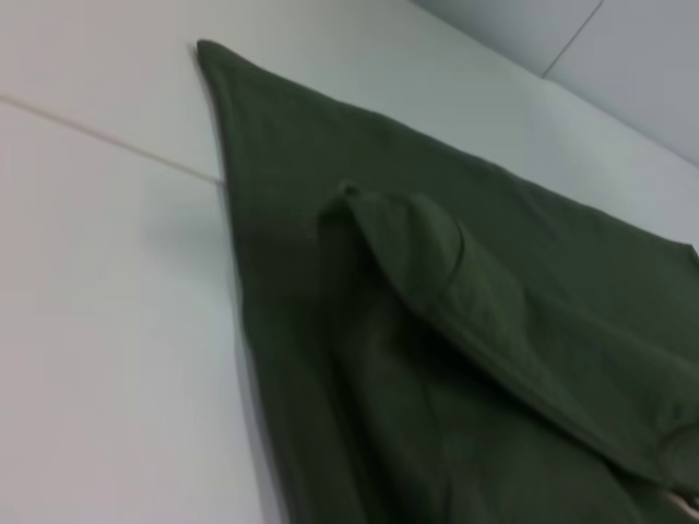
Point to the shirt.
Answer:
(437,329)

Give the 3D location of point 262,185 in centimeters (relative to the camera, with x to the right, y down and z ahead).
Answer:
(-4.0, -4.2, 33.9)

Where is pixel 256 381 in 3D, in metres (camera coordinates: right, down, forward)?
(-0.031, 0.042, 0.243)

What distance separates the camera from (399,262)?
0.281m

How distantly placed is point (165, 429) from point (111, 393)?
20 mm

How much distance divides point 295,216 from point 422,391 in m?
0.109

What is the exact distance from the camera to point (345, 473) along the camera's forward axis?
0.739ft

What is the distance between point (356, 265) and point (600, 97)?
800mm

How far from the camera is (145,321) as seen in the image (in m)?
0.236

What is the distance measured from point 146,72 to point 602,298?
329mm

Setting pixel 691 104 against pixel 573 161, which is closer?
pixel 573 161

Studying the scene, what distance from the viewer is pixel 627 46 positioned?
924mm

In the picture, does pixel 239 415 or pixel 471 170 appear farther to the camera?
pixel 471 170

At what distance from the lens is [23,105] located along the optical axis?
288 millimetres

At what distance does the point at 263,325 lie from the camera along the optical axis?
0.263 m

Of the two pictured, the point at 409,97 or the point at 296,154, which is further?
the point at 409,97

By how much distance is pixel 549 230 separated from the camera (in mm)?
504

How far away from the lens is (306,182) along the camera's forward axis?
36.2 centimetres
